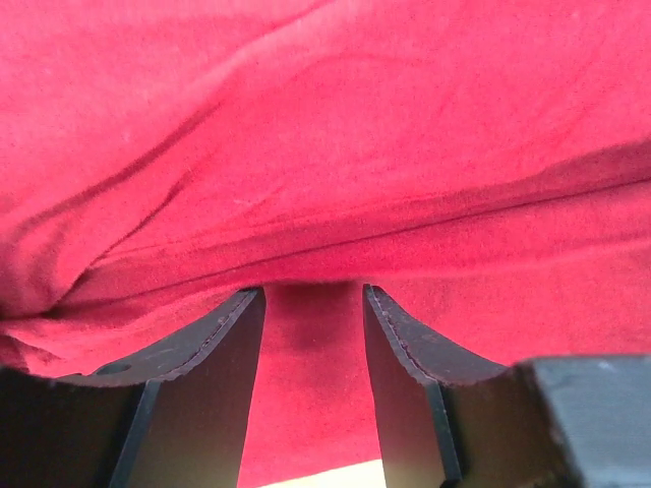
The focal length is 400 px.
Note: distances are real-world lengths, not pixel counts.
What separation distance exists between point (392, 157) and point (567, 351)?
0.119 metres

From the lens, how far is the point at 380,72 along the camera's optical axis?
152mm

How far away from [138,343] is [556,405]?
168 millimetres

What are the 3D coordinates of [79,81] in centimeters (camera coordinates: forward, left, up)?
(14.8, 9.4, 6.3)

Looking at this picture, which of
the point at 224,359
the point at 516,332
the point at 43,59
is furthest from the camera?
the point at 516,332

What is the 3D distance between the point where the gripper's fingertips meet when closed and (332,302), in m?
0.023

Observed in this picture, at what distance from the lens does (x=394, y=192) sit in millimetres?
157

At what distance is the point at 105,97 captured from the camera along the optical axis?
149 mm

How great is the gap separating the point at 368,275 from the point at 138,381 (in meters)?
0.115

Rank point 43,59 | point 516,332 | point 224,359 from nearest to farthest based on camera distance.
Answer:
point 224,359 → point 43,59 → point 516,332

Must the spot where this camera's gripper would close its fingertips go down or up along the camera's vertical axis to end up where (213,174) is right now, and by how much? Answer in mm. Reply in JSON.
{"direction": "up", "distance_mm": 46}

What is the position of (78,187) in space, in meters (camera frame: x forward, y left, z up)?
(0.148, 0.094, 0.023)

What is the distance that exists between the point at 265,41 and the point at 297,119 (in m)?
0.030

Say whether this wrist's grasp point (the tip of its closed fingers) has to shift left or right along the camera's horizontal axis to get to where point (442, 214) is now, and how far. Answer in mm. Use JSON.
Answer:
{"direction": "right", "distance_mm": 52}

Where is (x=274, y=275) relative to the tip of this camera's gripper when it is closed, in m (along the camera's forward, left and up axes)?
(0.014, 0.016, 0.006)

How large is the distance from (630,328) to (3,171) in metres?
0.274

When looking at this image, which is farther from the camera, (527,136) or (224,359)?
(527,136)

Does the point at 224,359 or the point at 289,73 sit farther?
the point at 289,73

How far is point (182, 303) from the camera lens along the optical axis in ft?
0.540

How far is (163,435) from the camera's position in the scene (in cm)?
6.3

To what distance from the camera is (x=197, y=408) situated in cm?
7.8

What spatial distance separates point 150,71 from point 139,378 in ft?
0.415

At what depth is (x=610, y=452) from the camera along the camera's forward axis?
29mm

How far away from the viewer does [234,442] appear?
0.353 ft

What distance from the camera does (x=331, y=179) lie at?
158 millimetres

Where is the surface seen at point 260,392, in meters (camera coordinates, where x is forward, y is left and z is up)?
(0.179, 0.030, -0.065)
